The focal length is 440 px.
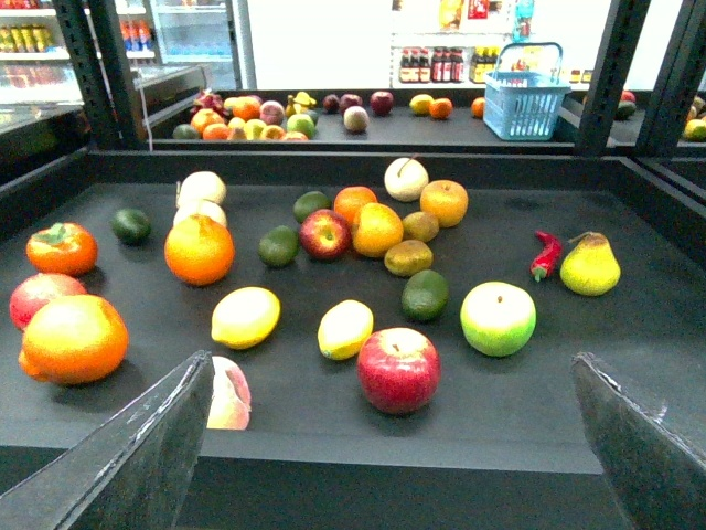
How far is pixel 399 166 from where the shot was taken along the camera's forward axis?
36.39 inches

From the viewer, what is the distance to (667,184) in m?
0.82

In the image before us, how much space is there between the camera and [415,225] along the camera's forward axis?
29.95 inches

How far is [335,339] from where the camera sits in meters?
0.50

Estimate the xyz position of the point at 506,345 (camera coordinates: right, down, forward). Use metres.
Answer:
(0.175, 0.085, 0.497)

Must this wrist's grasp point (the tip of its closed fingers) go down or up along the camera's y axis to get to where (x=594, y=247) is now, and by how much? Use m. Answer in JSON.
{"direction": "up", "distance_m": 0.054}

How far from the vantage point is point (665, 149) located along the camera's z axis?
1013 mm

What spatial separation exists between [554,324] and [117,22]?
3.738ft

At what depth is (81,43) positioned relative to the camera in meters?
0.98

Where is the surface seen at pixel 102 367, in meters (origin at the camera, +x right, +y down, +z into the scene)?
(-0.265, 0.103, 0.461)

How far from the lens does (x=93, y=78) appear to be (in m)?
1.03

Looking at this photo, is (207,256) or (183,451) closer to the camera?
(183,451)

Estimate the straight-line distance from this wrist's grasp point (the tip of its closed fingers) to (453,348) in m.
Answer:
0.45

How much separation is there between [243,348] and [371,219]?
0.992 ft

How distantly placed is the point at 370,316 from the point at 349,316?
29mm

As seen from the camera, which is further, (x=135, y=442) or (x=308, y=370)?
(x=308, y=370)

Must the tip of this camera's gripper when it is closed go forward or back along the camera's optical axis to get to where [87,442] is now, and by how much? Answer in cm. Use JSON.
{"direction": "back", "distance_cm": 3.1}

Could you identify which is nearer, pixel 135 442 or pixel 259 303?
pixel 135 442

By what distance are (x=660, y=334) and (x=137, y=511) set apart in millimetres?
656

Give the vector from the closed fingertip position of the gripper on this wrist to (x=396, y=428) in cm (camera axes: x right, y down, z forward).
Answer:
(3.5, 13.3, 32.9)

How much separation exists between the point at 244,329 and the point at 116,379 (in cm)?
14.8

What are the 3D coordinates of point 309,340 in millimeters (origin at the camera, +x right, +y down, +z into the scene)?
(-54, 88, 548)

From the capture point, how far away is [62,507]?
58mm

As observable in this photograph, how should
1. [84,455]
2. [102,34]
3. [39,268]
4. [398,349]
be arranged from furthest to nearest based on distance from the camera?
[102,34], [39,268], [398,349], [84,455]

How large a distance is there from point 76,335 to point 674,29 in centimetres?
122.3

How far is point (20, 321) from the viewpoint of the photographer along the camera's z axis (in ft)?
1.69

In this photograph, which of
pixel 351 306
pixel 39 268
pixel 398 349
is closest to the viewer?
pixel 398 349
